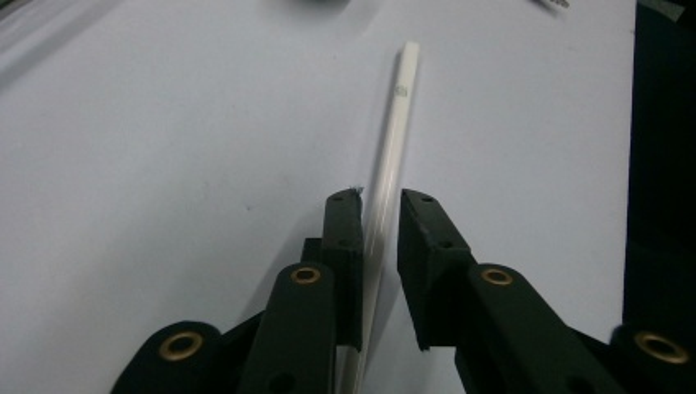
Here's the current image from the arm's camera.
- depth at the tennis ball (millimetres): tennis ball not visible
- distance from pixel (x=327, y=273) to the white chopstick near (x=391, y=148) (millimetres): 80
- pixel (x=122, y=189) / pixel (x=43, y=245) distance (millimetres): 27
